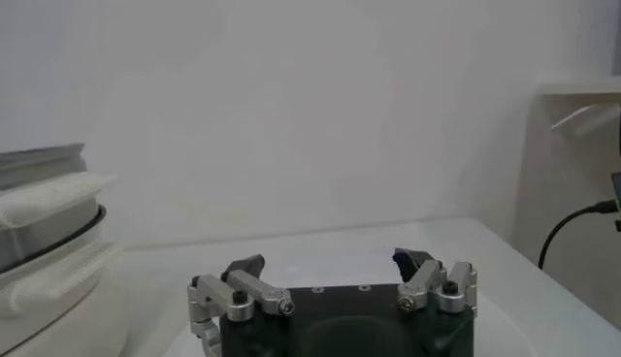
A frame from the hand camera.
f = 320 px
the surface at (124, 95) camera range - 55.2cm
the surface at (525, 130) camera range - 52.8cm
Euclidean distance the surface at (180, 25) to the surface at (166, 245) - 40.4cm
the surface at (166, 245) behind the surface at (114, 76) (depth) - 8.7cm
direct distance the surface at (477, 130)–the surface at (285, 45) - 34.9cm
